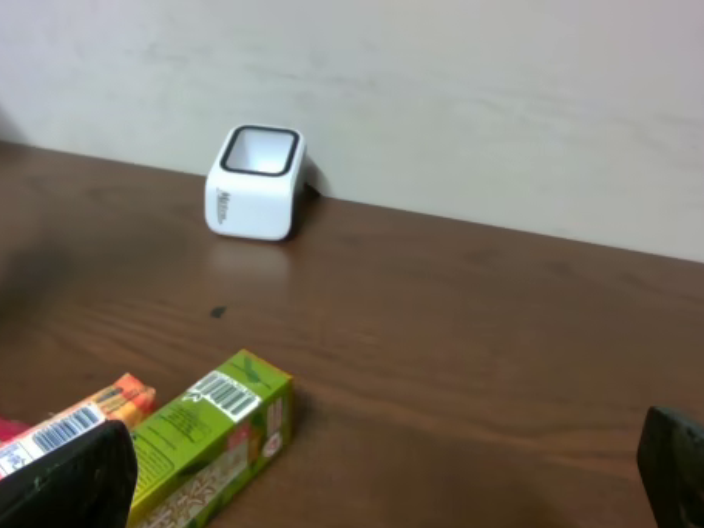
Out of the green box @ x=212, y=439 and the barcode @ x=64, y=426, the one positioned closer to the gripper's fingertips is the green box.
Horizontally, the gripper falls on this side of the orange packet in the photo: right
